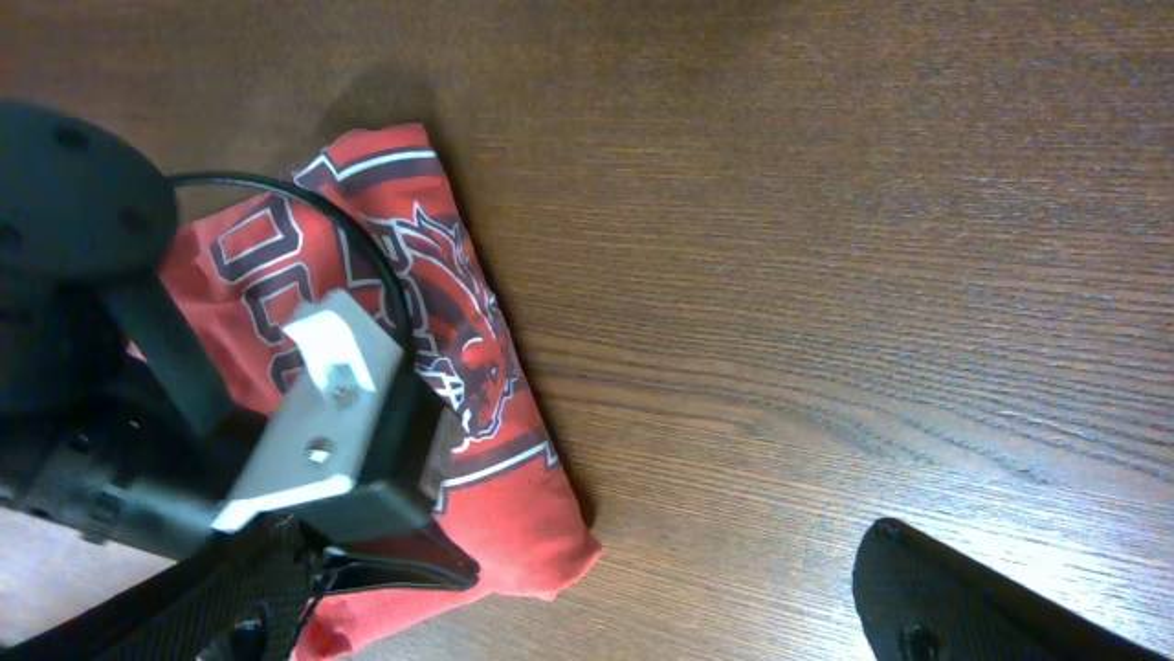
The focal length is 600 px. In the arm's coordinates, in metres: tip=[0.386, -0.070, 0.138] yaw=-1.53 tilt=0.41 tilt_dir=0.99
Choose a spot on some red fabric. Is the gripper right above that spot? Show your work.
Red fabric: at (259, 259)
Where the gripper would land: (710, 349)
Error right in the picture ≈ -0.197 m
Error up in the picture ≈ 0.030 m
Picture right, in the arm's axes = (cos(yaw), sin(yaw)) = (cos(-1.53), sin(-1.53)) = (0.041, -0.999)
Picture up, in the arm's axes = (-sin(yaw), cos(yaw)) = (0.999, 0.041)
Move = error right × picture right + error up × picture up = -0.197 × (0.041, -0.999) + 0.030 × (0.999, 0.041) = (0.022, 0.198) m
Target = tip + move = (0.386, -0.070) + (0.022, 0.198) = (0.408, 0.128) m
Distance to move = √(0.022² + 0.198²) = 0.199 m
Lined up (within 0.02 m)? 0.199 ≥ 0.02, so no
